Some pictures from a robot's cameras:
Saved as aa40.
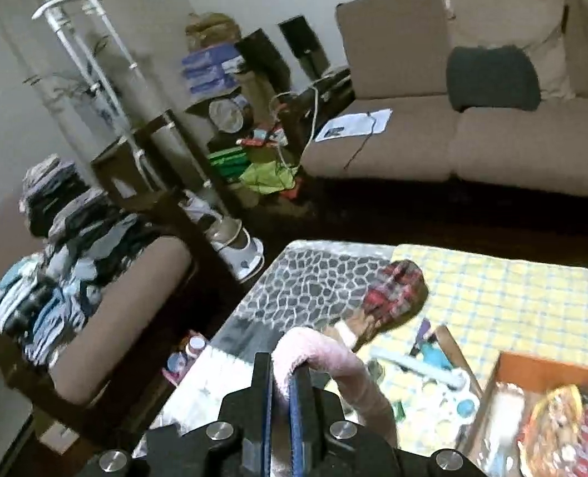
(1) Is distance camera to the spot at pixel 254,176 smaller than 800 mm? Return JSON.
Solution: {"estimate": false}
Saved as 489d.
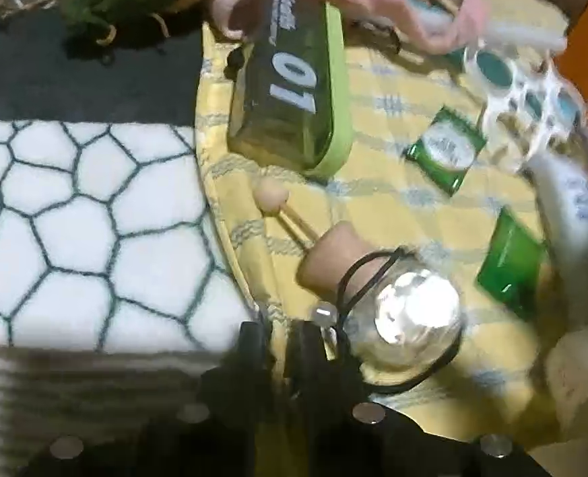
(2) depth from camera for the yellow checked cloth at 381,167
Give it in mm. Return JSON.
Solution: {"estimate_mm": 181}
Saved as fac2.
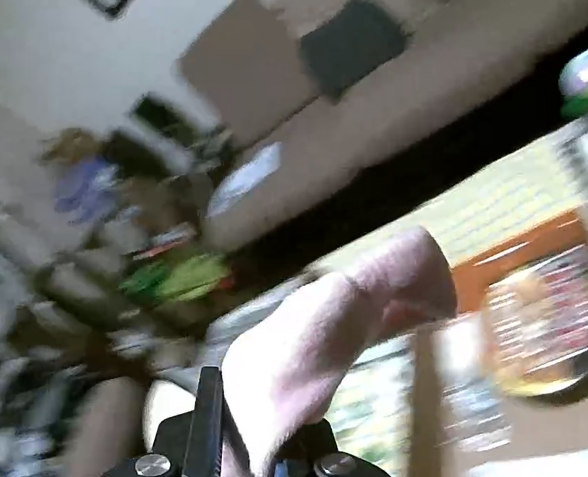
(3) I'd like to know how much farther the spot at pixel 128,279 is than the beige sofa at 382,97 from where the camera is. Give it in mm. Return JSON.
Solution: {"estimate_mm": 981}
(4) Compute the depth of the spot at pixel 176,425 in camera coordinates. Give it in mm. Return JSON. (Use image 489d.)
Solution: {"estimate_mm": 77}
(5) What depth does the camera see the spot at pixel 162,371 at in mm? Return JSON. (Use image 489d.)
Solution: {"estimate_mm": 116}
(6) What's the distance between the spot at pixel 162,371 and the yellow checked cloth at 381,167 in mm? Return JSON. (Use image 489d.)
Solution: {"estimate_mm": 124}
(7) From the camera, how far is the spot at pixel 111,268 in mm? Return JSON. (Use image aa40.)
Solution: {"estimate_mm": 1137}
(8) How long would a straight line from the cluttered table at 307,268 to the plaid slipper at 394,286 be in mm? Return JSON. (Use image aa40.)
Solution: {"estimate_mm": 285}
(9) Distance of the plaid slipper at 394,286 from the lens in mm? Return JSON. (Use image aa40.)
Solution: {"estimate_mm": 594}
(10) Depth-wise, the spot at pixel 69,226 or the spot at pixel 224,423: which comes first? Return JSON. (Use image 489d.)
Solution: {"estimate": "spot at pixel 224,423"}
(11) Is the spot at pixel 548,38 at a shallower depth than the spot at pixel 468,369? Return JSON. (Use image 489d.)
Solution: {"estimate": false}
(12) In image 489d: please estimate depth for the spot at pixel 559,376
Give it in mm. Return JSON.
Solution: {"estimate_mm": 133}
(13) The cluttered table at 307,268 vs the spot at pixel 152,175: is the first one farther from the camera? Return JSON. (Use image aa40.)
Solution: {"estimate": false}
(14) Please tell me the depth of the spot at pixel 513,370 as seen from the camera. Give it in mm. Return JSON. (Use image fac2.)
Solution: {"estimate_mm": 388}
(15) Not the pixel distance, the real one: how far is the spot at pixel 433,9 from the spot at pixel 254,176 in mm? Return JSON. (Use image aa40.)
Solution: {"estimate_mm": 1184}
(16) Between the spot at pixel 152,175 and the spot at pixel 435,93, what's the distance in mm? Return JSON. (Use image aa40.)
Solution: {"estimate_mm": 1273}
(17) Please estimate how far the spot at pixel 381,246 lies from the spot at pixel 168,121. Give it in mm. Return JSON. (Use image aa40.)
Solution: {"estimate_mm": 1109}
